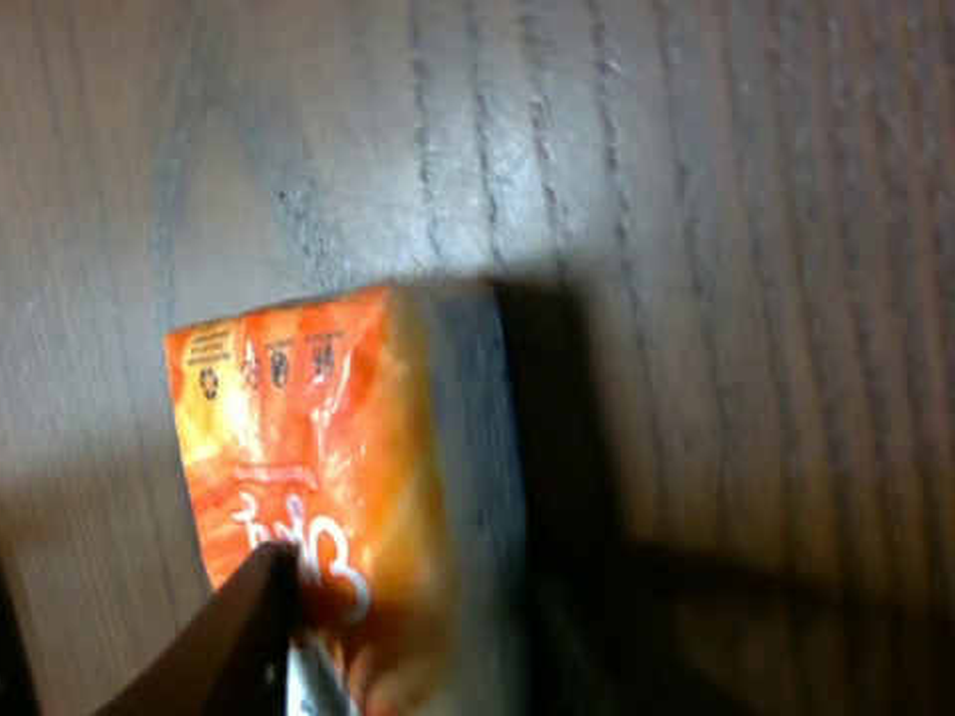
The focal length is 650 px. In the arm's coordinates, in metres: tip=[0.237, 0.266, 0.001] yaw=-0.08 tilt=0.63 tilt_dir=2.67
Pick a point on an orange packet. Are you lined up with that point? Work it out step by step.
Orange packet: at (329, 458)
Spot straight below the gripper: (390, 592)
Offset right in the picture ≈ 0.004 m
Offset up in the picture ≈ 0.026 m
Picture right, in the arm's axes = (cos(yaw), sin(yaw)) = (cos(-0.08), sin(-0.08)) = (0.997, -0.080)
Picture up, in the arm's axes = (-sin(yaw), cos(yaw)) = (0.080, 0.997)
Move = offset right × picture right + offset up × picture up = 0.004 × (0.997, -0.080) + 0.026 × (0.080, 0.997) = (0.006, 0.026) m
Target = tip + move = (0.237, 0.266) + (0.006, 0.026) = (0.243, 0.292) m
Distance to move = √(0.006² + 0.026²) = 0.027 m
Lined up (within 0.02 m)? 0.027 ≥ 0.02, so no
